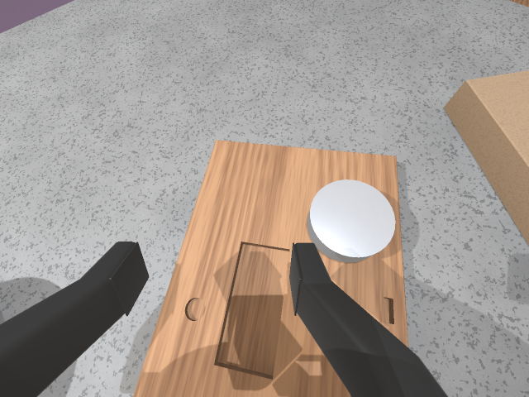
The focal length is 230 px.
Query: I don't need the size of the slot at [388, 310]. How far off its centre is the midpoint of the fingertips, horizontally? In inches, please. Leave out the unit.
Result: 3.4
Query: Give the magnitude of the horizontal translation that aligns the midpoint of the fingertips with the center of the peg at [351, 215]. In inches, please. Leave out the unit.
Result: 2.9
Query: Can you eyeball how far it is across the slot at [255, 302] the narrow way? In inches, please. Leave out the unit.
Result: 1.2
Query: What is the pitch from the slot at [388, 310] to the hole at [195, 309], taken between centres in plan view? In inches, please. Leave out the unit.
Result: 4.2
